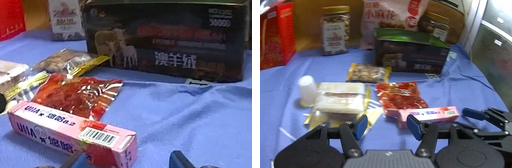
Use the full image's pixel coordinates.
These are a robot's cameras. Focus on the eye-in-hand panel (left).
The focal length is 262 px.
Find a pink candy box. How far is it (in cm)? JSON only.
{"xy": [73, 135], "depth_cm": 17.7}
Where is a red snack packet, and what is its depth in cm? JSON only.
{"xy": [77, 94], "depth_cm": 25.6}
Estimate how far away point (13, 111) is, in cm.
21.2
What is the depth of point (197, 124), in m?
0.205
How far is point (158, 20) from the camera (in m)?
0.278
